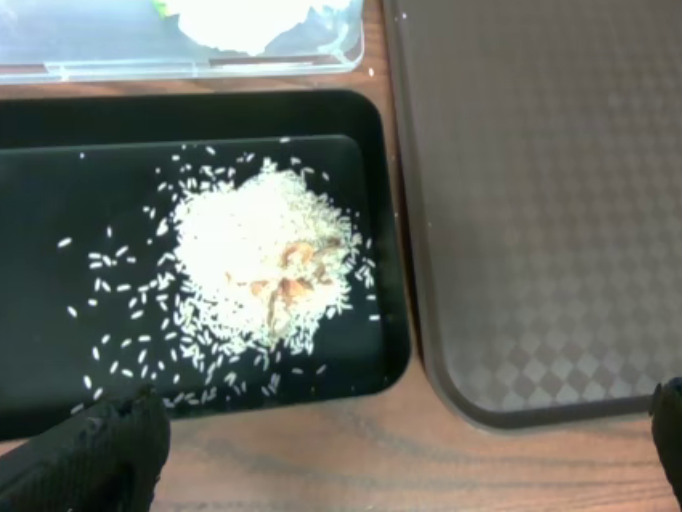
Q1. The black tray at (20, 174) is on the left or the right of the end effector?
Options: left | right
A1. left

Q2. Determine the axial distance between the fingertips and the black tray at (20, 174).
Options: 0.229 metres | 0.134 metres
A2. 0.229 metres

